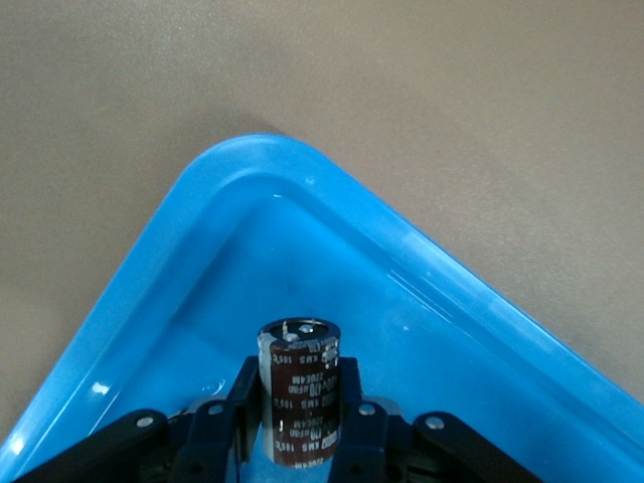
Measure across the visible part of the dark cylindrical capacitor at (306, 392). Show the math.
Physical size ≈ 2.6 cm
Edges: (264, 392), (338, 392)
Apparent size = 338 - 264 = 74 px
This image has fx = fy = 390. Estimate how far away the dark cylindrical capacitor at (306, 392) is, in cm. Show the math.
Distance = focal length * physical size / apparent size = 390 * 2.6 / 74 = 13.7 cm
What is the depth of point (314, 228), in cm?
16.7
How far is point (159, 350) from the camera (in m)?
0.178
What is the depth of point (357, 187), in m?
0.134
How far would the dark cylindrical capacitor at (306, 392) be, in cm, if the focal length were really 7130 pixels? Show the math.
Distance = focal length * physical size / apparent size = 7130 * 2.6 / 74 = 250.5 cm
